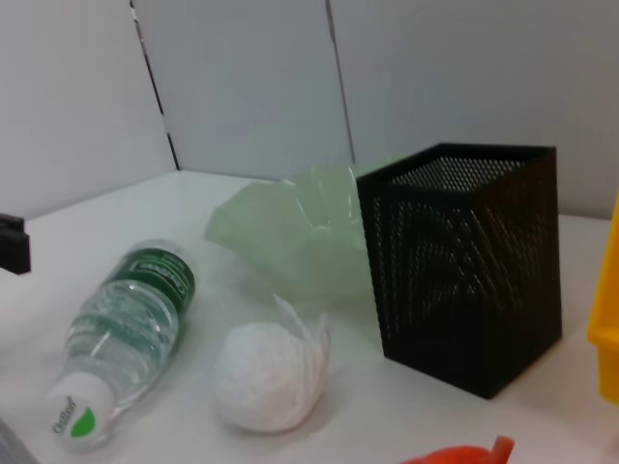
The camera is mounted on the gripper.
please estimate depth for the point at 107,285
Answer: 14.6 inches
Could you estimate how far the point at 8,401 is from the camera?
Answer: 14.8 inches
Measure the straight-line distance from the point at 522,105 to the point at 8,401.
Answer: 17.1 inches
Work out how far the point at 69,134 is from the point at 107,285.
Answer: 21.6 inches
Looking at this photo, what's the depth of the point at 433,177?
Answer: 13.2 inches
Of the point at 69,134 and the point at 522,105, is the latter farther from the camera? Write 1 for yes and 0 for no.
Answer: 0
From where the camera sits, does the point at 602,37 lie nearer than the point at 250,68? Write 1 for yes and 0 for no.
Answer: 1
